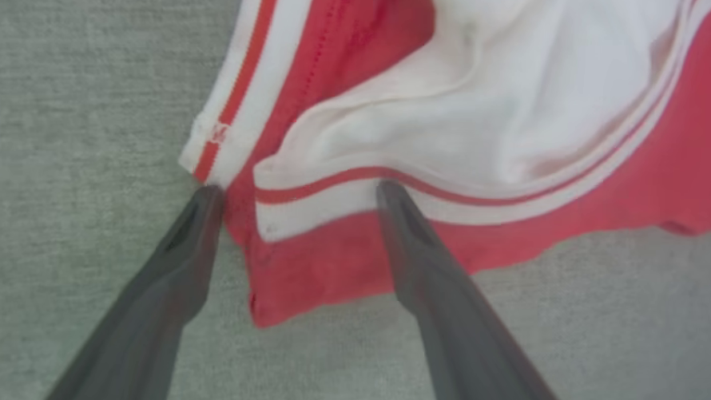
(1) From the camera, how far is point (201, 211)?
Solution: 89 mm
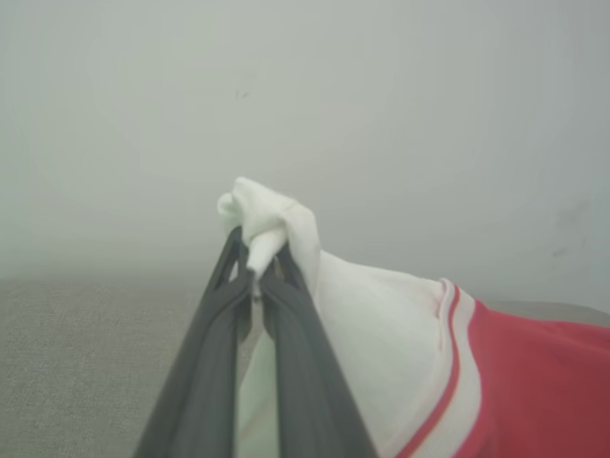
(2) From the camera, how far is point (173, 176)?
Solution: 569 mm
